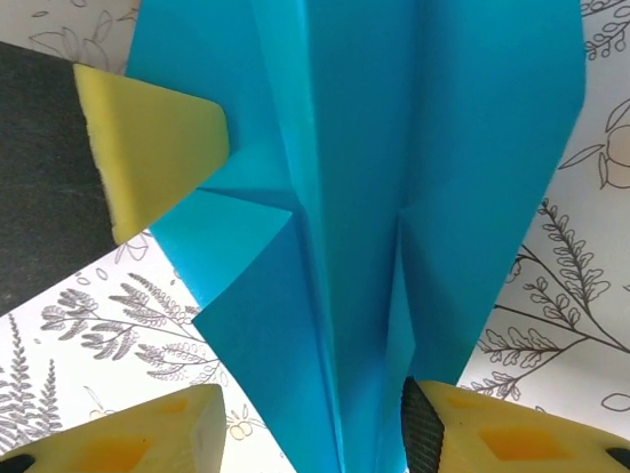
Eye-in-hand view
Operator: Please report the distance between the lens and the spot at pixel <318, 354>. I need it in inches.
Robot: 3.9in
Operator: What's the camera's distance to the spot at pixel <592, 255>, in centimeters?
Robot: 10.0cm
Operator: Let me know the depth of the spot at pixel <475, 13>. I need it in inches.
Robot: 3.2in
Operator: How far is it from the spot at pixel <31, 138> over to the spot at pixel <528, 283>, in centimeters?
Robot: 10.9cm
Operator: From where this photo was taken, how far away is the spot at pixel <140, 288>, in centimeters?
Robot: 15.3cm
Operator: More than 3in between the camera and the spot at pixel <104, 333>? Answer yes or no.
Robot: yes
